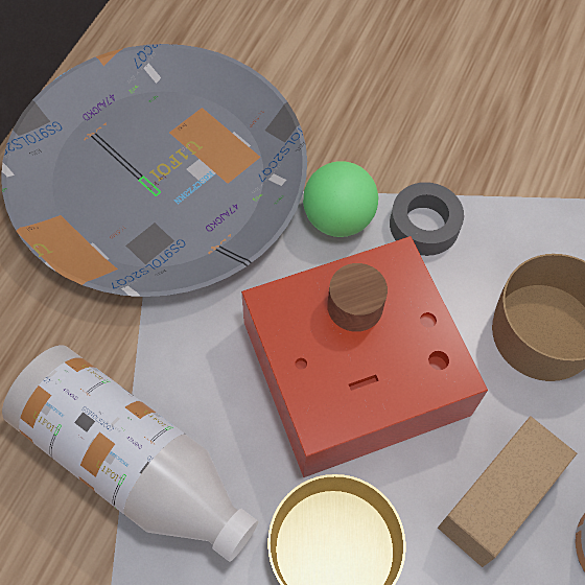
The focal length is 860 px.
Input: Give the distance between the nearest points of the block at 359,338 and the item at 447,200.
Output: 0.018 meters
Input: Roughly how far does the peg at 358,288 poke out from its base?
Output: 0.026 meters
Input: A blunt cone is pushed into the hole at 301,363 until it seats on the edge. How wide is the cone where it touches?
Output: 0.008 meters
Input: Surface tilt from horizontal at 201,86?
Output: 30 deg
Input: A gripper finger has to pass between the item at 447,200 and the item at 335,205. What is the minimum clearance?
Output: 0.013 meters
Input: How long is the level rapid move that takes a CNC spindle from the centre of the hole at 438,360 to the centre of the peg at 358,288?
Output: 0.066 meters
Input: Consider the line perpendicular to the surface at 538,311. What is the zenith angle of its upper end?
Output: 0 deg
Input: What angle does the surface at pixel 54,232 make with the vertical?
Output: 60 deg
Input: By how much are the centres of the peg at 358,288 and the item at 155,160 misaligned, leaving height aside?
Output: 0.201 meters
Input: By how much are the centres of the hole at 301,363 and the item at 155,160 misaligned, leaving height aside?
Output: 0.210 meters
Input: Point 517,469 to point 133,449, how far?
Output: 0.242 meters
